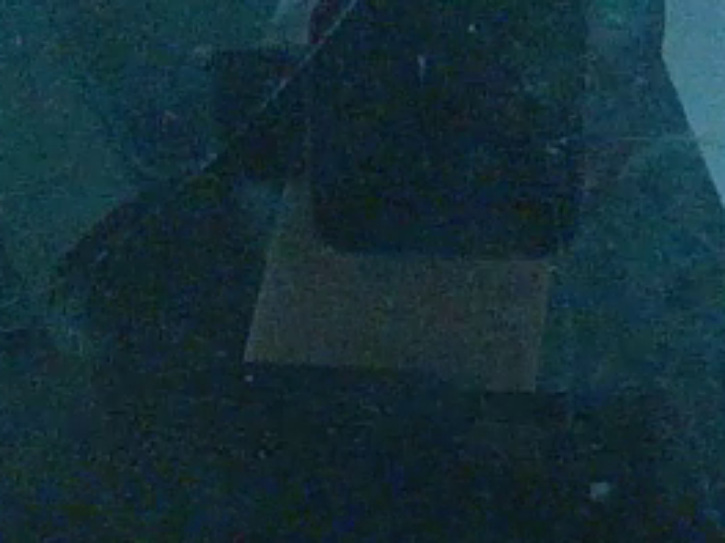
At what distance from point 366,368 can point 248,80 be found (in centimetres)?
2.4

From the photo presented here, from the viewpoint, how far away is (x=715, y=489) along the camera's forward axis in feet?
0.283

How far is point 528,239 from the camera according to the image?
0.084 metres

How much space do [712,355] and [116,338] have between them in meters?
0.048

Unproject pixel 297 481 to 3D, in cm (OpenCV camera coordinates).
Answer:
(-0.5, 1.7, 8.7)

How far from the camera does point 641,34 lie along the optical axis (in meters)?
0.082

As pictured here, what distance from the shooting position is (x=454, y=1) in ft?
0.271

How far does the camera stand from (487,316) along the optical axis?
85 millimetres

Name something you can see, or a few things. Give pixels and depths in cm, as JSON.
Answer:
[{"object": "purple-edged phone", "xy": [396, 341], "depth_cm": 8.6}]

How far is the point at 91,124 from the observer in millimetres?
84

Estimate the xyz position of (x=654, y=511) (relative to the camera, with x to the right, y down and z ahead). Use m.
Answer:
(0.024, 0.019, 0.087)

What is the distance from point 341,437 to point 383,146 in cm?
2.3

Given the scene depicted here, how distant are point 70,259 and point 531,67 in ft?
0.129

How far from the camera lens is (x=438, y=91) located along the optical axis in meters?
0.083

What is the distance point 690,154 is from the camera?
0.083 m
